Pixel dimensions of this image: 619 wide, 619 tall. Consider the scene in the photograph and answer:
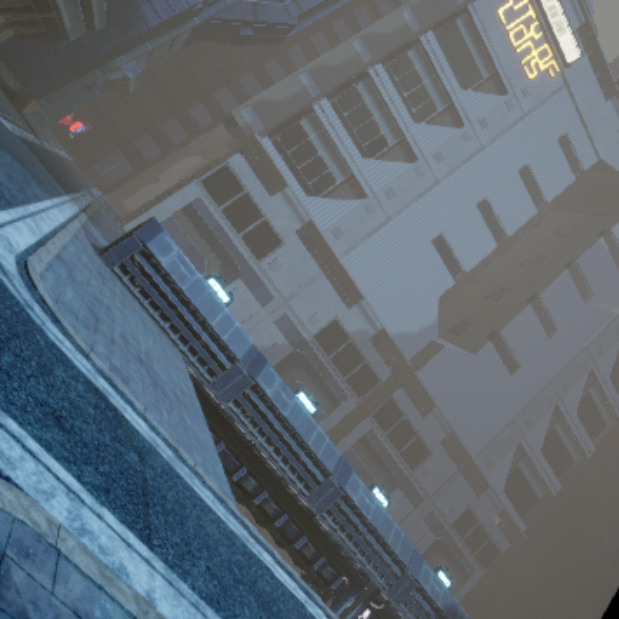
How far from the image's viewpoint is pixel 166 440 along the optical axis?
9.37 metres

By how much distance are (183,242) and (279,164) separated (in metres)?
9.61

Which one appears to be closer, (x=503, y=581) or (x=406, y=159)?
(x=406, y=159)

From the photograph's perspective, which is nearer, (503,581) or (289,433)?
(289,433)

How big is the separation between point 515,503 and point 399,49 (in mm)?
48938

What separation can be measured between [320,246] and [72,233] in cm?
3465

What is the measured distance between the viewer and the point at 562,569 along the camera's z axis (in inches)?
2506

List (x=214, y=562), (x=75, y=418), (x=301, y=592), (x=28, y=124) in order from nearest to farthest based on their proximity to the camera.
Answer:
(x=75, y=418), (x=214, y=562), (x=301, y=592), (x=28, y=124)

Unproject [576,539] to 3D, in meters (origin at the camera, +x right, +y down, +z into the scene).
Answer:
(31.24, 26.59, 63.96)

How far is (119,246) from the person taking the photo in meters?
18.4

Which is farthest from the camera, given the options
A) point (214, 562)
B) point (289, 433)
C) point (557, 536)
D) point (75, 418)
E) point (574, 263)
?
point (557, 536)

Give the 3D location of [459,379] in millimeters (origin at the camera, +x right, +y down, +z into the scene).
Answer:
(15107, 6833, 54590)

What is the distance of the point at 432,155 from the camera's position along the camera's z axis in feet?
160

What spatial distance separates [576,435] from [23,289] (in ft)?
212

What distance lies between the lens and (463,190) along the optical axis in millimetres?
50489

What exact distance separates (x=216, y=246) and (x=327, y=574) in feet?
89.8

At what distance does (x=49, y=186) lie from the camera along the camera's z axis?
64.7 feet

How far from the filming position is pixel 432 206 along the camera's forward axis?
49.9 meters

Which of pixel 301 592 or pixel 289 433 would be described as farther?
pixel 289 433

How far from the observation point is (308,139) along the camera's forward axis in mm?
45850

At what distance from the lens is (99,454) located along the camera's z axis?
6.39 m

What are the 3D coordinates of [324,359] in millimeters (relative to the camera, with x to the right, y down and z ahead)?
(1617, 4077, 49703)

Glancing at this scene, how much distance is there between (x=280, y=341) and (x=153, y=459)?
40.2 m
